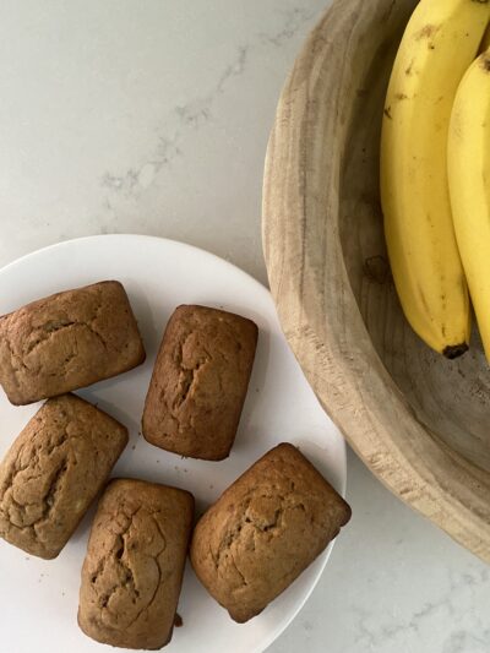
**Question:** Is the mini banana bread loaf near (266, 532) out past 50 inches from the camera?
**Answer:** no

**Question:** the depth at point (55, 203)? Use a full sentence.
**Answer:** Point (55, 203) appears at a camera distance of 26.0 inches.

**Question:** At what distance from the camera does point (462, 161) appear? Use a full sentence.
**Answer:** By my estimate, point (462, 161) is 20.6 inches from the camera.

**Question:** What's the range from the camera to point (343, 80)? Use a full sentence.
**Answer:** The estimated depth of point (343, 80) from the camera is 20.6 inches.

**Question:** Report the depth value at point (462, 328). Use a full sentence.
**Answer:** Point (462, 328) lies at roughly 21.2 inches from the camera.

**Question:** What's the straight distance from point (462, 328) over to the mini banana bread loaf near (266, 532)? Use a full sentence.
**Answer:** A straight line from point (462, 328) to the mini banana bread loaf near (266, 532) would be 5.7 inches long.

